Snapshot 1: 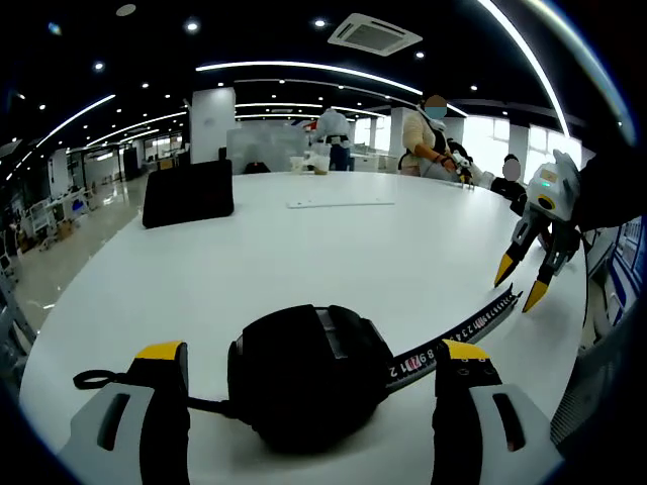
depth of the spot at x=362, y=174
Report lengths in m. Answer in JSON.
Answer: {"result_m": 1.133}
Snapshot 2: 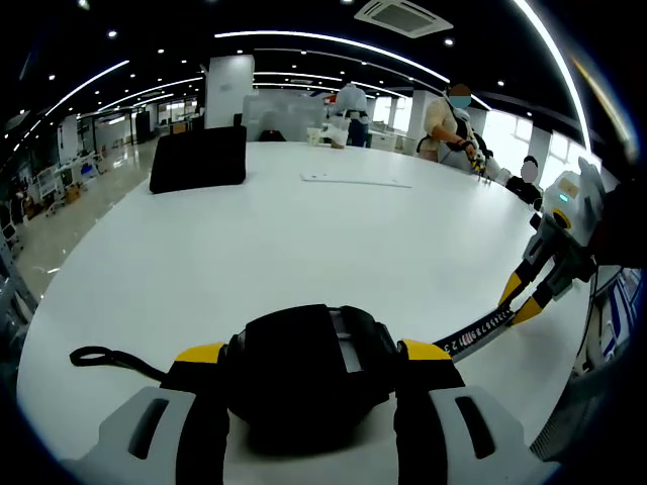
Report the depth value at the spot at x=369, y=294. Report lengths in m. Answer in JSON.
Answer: {"result_m": 0.217}
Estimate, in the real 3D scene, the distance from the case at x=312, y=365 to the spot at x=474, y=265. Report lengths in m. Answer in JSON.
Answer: {"result_m": 0.335}
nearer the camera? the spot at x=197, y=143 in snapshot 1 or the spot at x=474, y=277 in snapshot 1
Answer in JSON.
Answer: {"result": "spot at x=474, y=277 in snapshot 1"}
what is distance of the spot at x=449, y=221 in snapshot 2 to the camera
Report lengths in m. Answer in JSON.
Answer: {"result_m": 0.406}
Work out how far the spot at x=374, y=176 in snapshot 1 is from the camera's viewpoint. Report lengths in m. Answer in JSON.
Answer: {"result_m": 1.098}
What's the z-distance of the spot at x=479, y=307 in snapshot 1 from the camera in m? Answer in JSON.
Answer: {"result_m": 0.211}
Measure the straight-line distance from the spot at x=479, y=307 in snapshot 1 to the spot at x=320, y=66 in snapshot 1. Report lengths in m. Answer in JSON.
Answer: {"result_m": 4.724}
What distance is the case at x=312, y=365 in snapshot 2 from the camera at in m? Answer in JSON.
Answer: {"result_m": 0.067}
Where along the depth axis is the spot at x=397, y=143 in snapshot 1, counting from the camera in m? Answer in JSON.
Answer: {"result_m": 5.378}
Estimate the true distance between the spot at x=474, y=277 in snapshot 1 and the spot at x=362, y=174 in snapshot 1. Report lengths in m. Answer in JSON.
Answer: {"result_m": 0.971}
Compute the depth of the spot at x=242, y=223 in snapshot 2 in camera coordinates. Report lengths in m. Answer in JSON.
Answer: {"result_m": 0.304}
